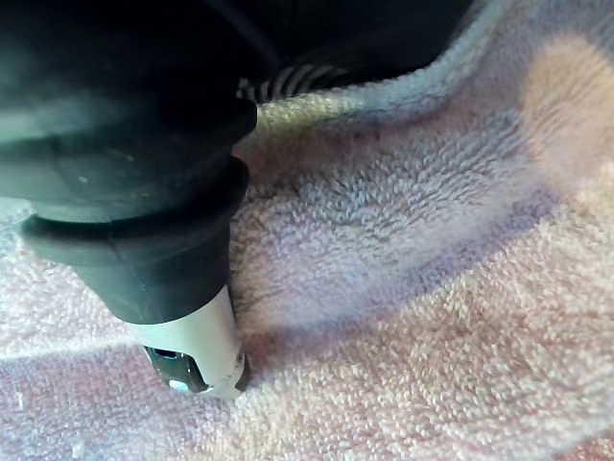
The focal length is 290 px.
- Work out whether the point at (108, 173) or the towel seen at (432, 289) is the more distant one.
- My answer is the towel seen at (432, 289).
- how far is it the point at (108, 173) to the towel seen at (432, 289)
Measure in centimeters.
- Roughly 9.7 cm.
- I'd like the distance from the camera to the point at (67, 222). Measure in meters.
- 0.061 m, roughly.
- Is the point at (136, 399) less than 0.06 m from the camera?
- No
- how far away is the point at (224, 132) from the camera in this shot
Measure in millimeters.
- 64 mm or so.
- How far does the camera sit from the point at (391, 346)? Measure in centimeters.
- It's roughly 10.5 cm from the lens.
